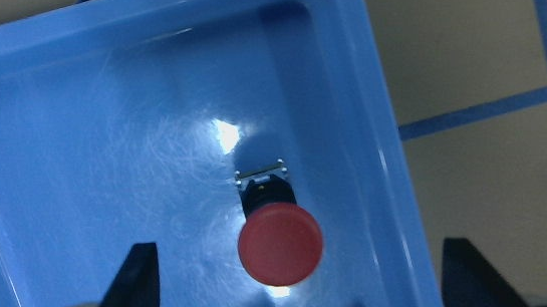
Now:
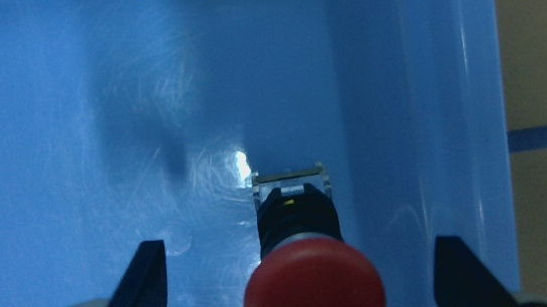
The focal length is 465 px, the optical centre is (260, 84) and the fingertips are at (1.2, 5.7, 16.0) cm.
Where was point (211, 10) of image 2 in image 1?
[194, 63]
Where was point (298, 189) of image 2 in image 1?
[266, 178]
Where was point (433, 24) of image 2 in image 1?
[340, 58]
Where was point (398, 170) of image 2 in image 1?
[334, 158]
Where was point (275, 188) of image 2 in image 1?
[251, 180]
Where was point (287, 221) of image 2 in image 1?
[260, 199]
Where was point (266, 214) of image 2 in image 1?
[246, 198]
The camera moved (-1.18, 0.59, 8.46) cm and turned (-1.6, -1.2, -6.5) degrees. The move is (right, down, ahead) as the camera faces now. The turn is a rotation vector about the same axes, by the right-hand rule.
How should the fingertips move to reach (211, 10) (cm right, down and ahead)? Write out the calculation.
Same point in image 1: (194, 63)
Lens distortion: small
Corrected for the turn = (194, 63) rotated by (1.6, 1.2, 6.5) degrees = (207, 43)
Disparity in y = 43 − 10 = 33 px
Pixels from centre = 43 − 84 = -41 px
Depth = (focal length × move down − pixels from centre × move ahead) ÷ disparity = (465 × 0.59 − (-41) × 8.46) ÷ 33 = (274.35 − (-346.86)) ÷ 33 = 621.21 ÷ 33 = 18.8 cm
Right of the camera = (x − centre x) × depth ÷ focal length = (211 − 260) × 18.8 ÷ 465 = -2.0 cm
Down from the camera = (y − centre y) × depth ÷ focal length = (10 − 84) × 18.8 ÷ 465 = -3.0 cm
From the fingertips = (right, down, depth) − fingertips = (-2.0, -3.0, 18.8) − (1.2, 5.7, 16.0) = (-3.2, -8.7, 2.8) cm
Between the fingers? no
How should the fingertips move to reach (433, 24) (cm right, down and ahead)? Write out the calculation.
Same point in image 1: (340, 58)
Lens distortion: small
Corrected for the turn = (340, 58) rotated by (1.6, 1.2, 6.5) degrees = (353, 55)
Disparity in x = 353 − 433 = -80 px
Pixels from centre = 353 − 260 = 93 px
Depth = (focal length × move right − pixels from centre × move ahead) ÷ disparity = (465 × (-1.18) − 93 × 8.46) ÷ (-80) = (-548.7 − 786.78) ÷ (-80) = -1335.48 ÷ (-80) = 16.7 cm
Right of the camera = (x − centre x) × depth ÷ focal length = (433 − 260) × 16.7 ÷ 465 = 6.2 cm
Down from the camera = (y − centre y) × depth ÷ focal length = (24 − 84) × 16.7 ÷ 465 = -2.2 cm
From the fingertips = (right, down, depth) − fingertips = (6.2, -2.2, 16.7) − (1.2, 5.7, 16.0) = (5.0, -7.9, 0.7) cm
Between the fingers? no
